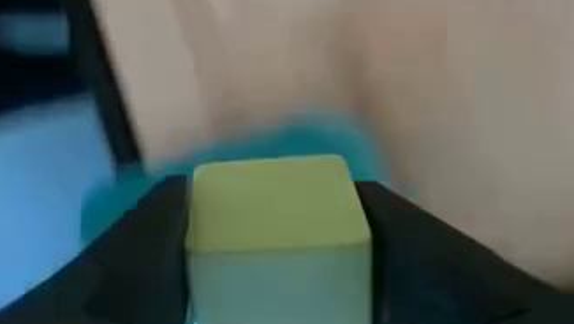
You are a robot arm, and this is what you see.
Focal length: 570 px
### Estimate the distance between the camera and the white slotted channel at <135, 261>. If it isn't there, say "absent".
absent

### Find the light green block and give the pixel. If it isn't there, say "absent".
<279, 263>

